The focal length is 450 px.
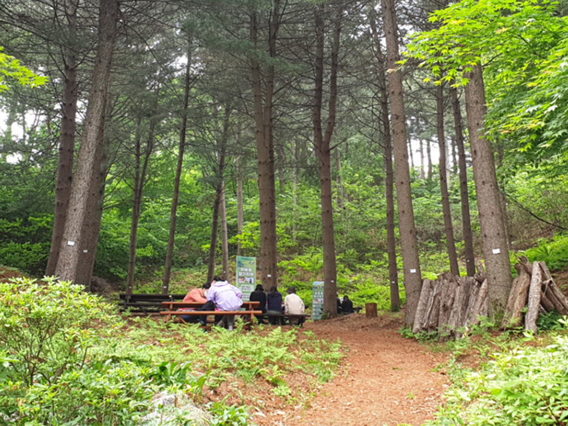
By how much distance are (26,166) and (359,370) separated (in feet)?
46.0

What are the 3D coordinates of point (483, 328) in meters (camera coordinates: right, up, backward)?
(3.67, -2.13, -8.27)

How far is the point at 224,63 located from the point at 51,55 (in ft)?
20.2

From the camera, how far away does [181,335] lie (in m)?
7.48

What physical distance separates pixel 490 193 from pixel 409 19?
24.2 ft

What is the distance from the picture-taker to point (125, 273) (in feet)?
78.3

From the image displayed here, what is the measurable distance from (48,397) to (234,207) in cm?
2610

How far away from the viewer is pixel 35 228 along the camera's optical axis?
64.8 feet

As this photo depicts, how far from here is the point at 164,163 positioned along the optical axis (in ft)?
75.2

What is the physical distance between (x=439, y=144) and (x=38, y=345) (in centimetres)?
1581

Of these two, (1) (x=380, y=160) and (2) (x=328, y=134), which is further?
(1) (x=380, y=160)

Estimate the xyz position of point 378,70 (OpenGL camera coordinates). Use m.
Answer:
(3.15, 4.72, -14.85)

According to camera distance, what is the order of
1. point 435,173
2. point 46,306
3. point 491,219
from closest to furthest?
point 46,306 → point 491,219 → point 435,173

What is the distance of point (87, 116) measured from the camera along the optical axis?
1009cm

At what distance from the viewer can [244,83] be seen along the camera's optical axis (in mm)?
16947

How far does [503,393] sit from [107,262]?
23.0 metres

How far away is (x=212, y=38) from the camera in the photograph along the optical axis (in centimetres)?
1170

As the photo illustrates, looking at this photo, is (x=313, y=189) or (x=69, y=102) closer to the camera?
(x=69, y=102)

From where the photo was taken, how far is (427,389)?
223 inches

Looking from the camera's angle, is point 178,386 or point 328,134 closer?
point 178,386

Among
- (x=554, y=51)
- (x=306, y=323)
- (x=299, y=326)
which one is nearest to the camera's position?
(x=554, y=51)

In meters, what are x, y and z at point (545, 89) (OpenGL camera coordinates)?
(4.02, 1.89, -6.88)

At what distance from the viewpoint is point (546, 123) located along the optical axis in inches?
290
